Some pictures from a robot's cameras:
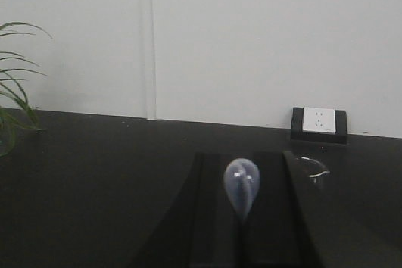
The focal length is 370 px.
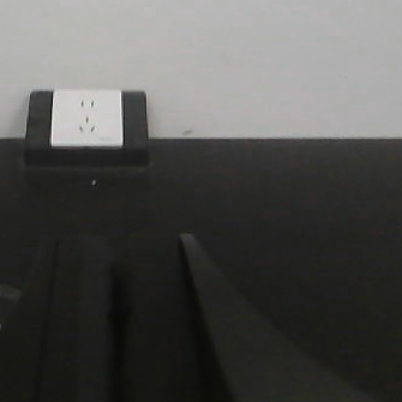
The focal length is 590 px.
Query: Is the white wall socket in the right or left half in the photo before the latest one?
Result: right
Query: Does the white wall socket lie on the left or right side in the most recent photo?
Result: left
